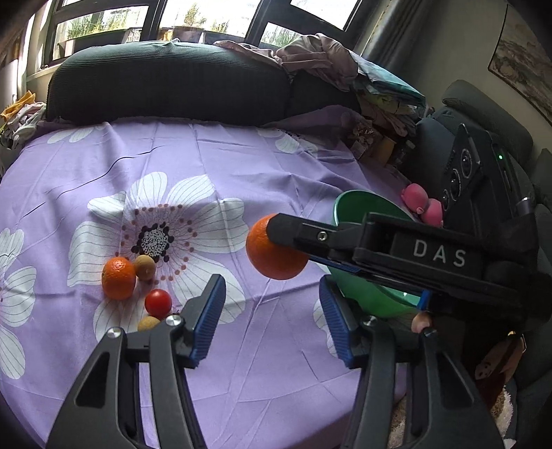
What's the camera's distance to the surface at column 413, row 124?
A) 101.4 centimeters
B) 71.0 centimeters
B)
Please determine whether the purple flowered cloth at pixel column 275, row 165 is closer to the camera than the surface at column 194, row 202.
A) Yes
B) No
B)
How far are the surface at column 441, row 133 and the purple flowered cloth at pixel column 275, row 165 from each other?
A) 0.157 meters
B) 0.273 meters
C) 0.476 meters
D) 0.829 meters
D)
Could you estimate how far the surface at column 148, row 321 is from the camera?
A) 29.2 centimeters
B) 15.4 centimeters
B)
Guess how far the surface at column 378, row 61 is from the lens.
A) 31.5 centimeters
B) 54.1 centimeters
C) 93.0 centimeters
C)
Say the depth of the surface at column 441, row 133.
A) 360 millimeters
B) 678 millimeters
B)
